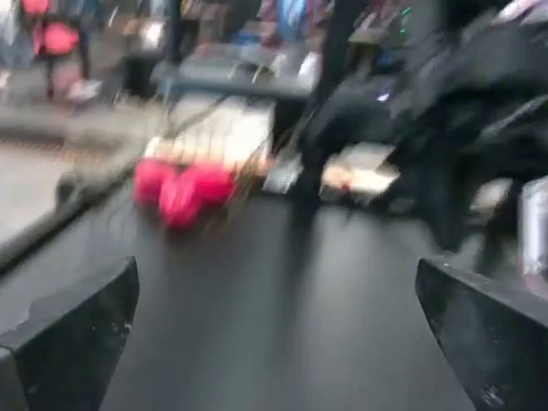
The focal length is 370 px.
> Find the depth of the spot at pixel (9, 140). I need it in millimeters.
Depth: 3019 millimeters.
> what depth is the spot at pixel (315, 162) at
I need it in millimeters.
712 millimeters.
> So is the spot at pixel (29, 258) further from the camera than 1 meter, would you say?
no
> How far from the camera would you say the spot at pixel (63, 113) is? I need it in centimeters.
Somewhere near 379.4 centimeters.
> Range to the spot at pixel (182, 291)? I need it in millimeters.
Somewhere near 467 millimeters.
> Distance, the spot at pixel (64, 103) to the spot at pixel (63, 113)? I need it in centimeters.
Best guess: 30.0 centimeters.
